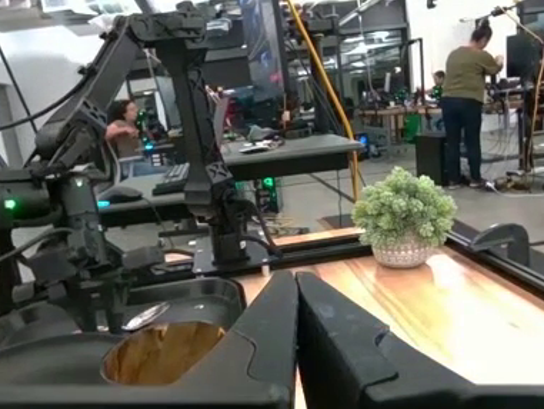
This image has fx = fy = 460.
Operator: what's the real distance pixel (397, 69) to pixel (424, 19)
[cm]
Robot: 59.0 centimetres.
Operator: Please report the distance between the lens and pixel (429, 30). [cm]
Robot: 503.4 centimetres.
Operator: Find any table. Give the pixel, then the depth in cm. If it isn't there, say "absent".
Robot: (430, 318), 53.2 centimetres
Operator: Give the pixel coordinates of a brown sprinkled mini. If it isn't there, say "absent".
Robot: absent
